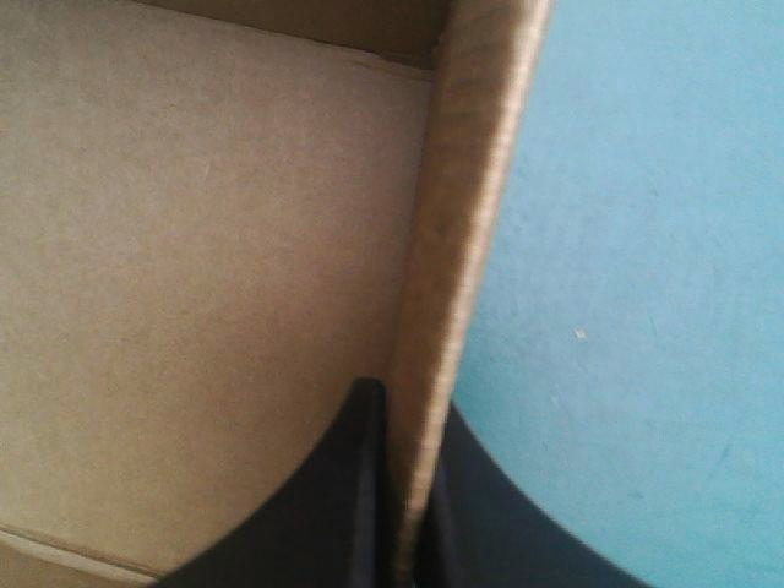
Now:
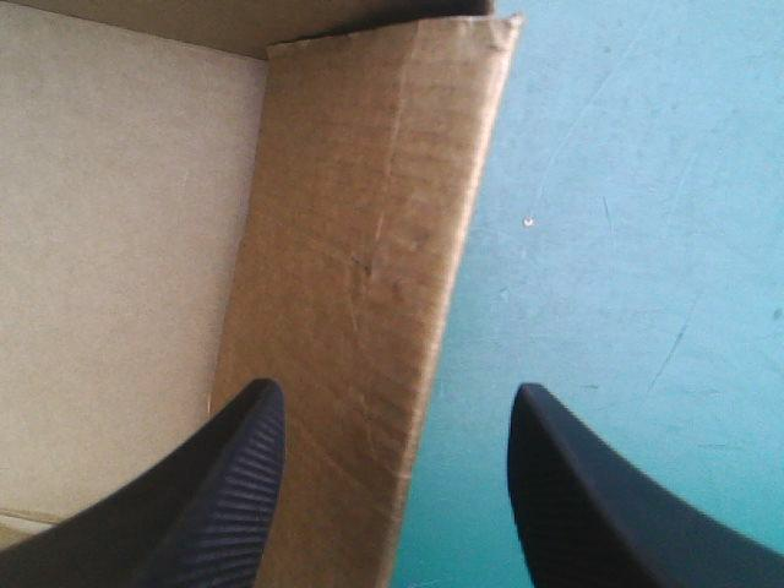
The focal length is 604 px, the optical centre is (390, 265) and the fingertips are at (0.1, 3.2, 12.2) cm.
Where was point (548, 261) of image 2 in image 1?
[596, 371]
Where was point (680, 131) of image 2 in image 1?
[723, 264]
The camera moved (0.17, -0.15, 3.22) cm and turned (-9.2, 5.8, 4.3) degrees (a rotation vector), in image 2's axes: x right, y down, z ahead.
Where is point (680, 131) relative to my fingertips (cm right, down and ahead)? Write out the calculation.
Match in image 1: (723, 264)
Lens distortion: small
With the camera's turn undone = (723, 264) rotated by (9.2, -5.8, -4.3) degrees = (647, 146)
Parallax in x = 647 - 680 = -33 px
Pixels from centre = 647 - 390 = 257 px
Depth = (focal length * move right - pixels from centre * move ahead) / parallax = (604 * 0.17 - 257 * 3.22) / (-33) = (102.68 - 827.54) / (-33) = -724.86 / (-33) = 22.0 cm
Right of the camera ≈ 10.4 cm
Down from the camera ≈ -4.8 cm
Offset = (right, down, depth) - fingertips = (10.4, -4.8, 22.0) - (0.1, 3.2, 12.2) = (10.3, -8.0, 9.8) cm
Between the fingers? no
